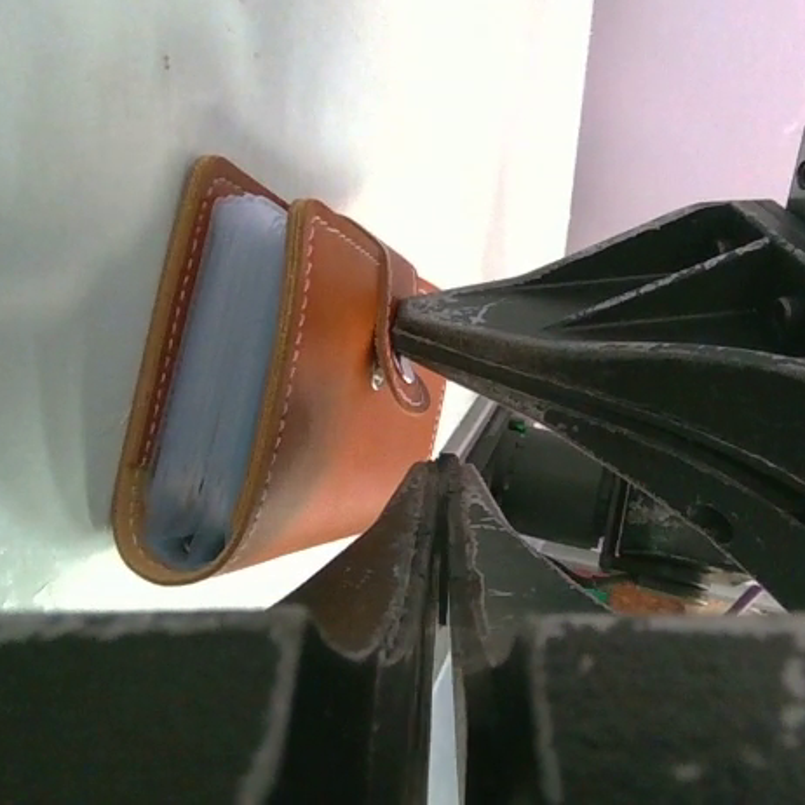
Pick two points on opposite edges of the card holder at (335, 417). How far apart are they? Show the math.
Physical size ≈ 6.4 cm
Edge pixels: (250, 563), (331, 211)
Size in the image = √((331 − 250)² + (563 − 211)²) = 361 px
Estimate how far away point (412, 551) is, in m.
0.097
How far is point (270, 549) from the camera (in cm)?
13.8
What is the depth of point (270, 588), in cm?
19.8
